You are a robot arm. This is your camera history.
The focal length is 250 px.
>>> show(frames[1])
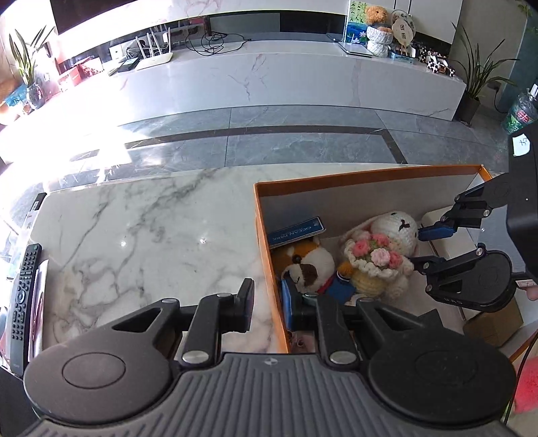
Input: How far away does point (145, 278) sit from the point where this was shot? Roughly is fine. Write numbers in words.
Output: eleven inches
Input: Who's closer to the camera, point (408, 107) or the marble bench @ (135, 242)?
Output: the marble bench @ (135, 242)
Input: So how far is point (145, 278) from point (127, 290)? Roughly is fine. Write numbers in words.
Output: one inch
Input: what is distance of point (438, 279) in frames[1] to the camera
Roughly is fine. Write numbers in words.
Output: seven inches
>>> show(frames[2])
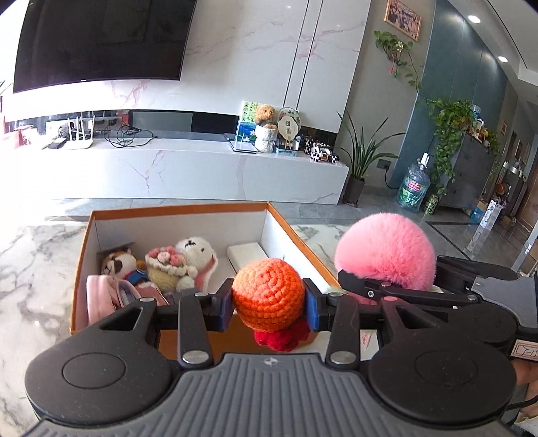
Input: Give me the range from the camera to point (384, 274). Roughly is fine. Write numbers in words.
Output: six inches
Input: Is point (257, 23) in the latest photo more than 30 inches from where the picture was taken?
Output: yep
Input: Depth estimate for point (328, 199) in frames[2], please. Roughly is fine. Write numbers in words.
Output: seventy inches
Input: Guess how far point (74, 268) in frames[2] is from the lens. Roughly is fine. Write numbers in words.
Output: thirteen inches
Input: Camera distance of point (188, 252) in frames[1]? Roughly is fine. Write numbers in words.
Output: twelve inches
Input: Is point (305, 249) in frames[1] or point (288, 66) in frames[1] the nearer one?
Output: point (305, 249) in frames[1]
